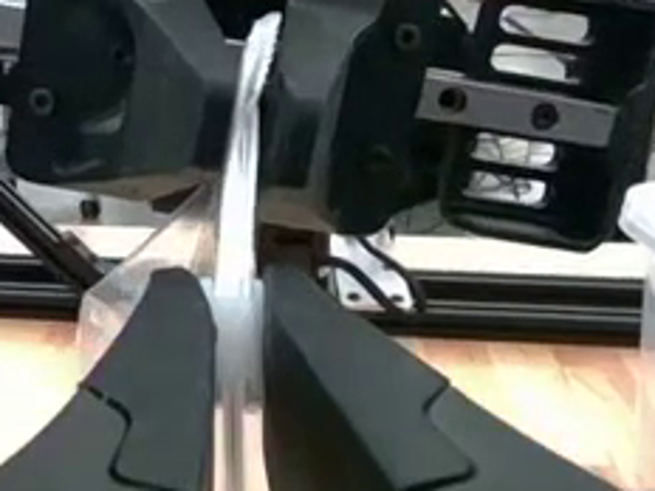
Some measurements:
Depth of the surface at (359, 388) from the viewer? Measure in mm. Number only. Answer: 78
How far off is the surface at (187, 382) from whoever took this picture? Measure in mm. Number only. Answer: 76
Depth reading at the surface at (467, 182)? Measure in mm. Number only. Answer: 217
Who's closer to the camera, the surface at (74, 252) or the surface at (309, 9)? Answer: surface at (309, 9)
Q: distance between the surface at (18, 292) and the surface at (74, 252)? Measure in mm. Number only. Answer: 58
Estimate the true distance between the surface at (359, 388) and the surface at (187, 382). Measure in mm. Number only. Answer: 14
